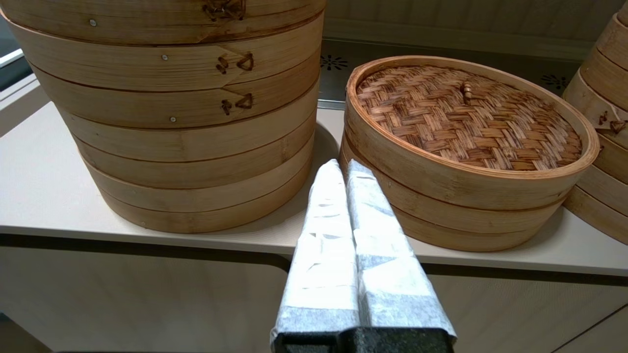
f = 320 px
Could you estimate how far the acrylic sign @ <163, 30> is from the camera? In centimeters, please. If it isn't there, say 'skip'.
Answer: skip
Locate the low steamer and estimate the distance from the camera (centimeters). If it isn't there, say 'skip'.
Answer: <461, 220>, 29.1 centimeters
